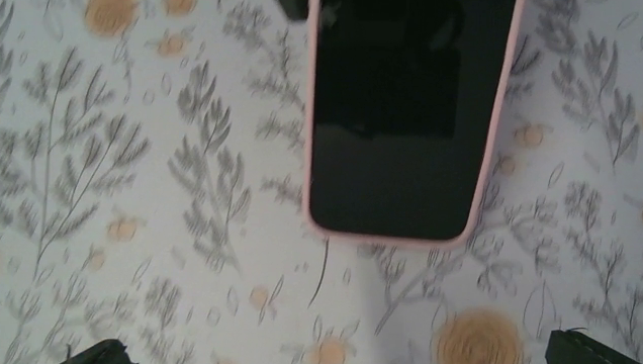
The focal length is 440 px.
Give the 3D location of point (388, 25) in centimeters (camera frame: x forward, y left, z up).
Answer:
(16.1, -2.5, 5.7)

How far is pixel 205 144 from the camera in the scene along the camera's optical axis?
0.22 metres

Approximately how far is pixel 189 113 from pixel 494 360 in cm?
18.8

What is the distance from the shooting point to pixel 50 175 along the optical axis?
0.22 meters

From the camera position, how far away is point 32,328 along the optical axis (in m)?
0.20

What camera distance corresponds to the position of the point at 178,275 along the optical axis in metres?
0.21

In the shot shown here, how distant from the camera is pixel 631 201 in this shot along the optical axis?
0.651ft

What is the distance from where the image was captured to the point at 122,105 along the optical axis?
0.753 feet

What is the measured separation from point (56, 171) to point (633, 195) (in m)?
0.28

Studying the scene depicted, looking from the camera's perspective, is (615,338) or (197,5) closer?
(615,338)

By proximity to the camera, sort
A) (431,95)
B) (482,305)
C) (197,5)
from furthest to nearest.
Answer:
1. (197,5)
2. (482,305)
3. (431,95)

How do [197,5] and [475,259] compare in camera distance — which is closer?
[475,259]

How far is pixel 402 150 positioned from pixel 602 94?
11.6cm

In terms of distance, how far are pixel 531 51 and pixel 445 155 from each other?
0.299ft

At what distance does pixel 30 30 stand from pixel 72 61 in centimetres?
3.2

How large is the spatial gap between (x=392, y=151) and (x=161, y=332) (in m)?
0.13

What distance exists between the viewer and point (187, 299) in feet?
0.67

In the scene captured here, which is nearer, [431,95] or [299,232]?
[431,95]

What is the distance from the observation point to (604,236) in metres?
0.20

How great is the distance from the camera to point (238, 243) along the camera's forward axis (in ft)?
0.68

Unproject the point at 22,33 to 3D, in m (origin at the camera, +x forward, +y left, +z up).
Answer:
(0.245, 0.163, 0.080)

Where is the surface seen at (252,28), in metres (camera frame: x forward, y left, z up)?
(0.235, 0.036, 0.081)

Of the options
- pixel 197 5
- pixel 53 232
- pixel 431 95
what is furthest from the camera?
pixel 197 5
